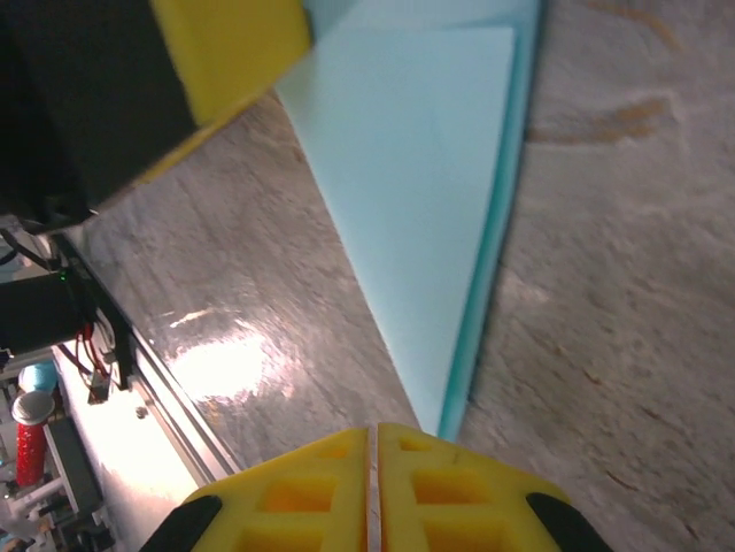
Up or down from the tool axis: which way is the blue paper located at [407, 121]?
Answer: Up
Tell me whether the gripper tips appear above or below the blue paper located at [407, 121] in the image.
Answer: Below
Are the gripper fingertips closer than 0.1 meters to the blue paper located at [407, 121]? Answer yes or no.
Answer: Yes
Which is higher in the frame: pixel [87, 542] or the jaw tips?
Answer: The jaw tips
